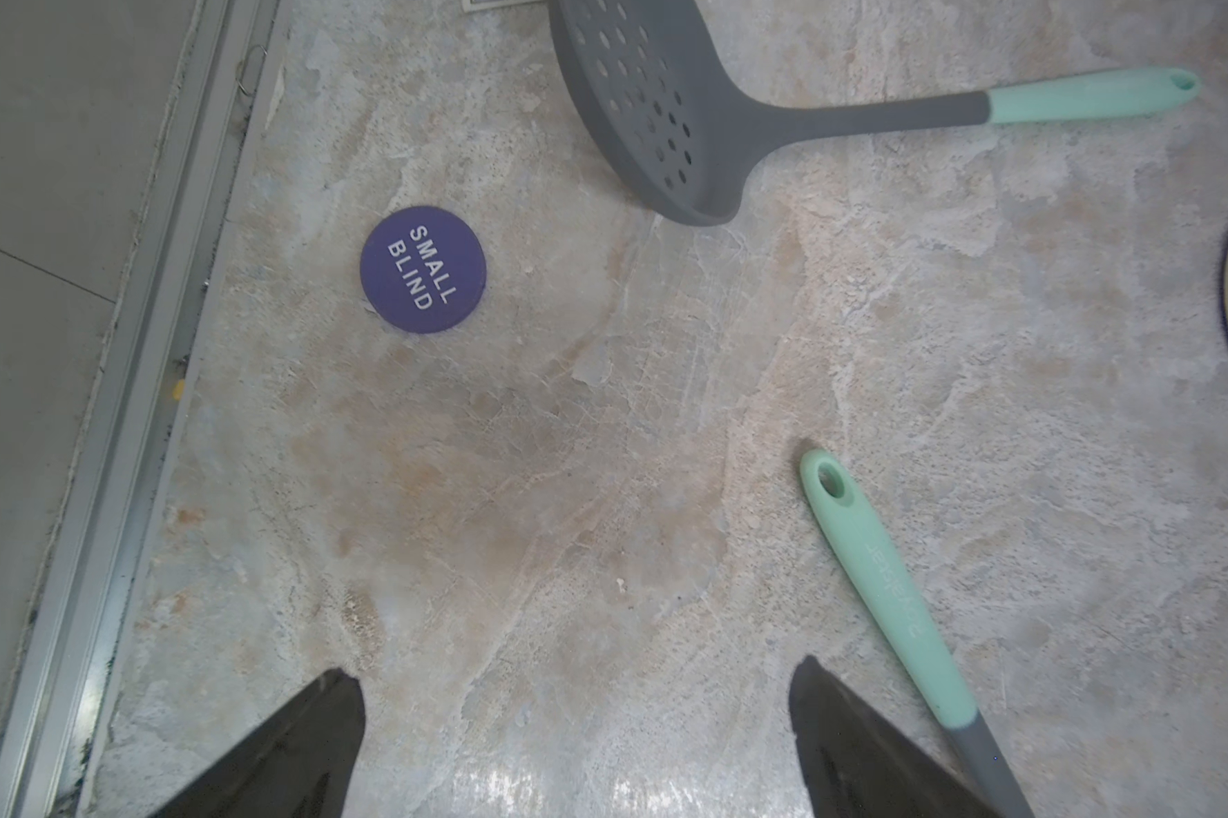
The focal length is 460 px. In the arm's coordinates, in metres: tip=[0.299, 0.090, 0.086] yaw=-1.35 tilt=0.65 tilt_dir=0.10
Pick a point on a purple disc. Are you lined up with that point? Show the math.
Purple disc: pixel (423, 268)
Where the gripper would land if it went straight down: (559, 610)
Gap right in the picture: about -0.054 m
Gap up in the picture: about 0.119 m
Picture right, in the arm's axes = (cos(yaw), sin(yaw)) = (cos(-1.35), sin(-1.35)) = (0.219, -0.976)
Picture up, in the arm's axes = (-sin(yaw), cos(yaw)) = (0.976, 0.219)
Move = gap right * picture right + gap up * picture up = -0.054 * (0.219, -0.976) + 0.119 * (0.976, 0.219) = (0.104, 0.079) m
Goal = tip + move = (0.299, 0.090) + (0.104, 0.079) = (0.403, 0.169) m
Distance to move = sqrt(0.104^2 + 0.079^2) = 0.131 m
Lined up (within 0.02 m)? 0.131 >= 0.02, so no
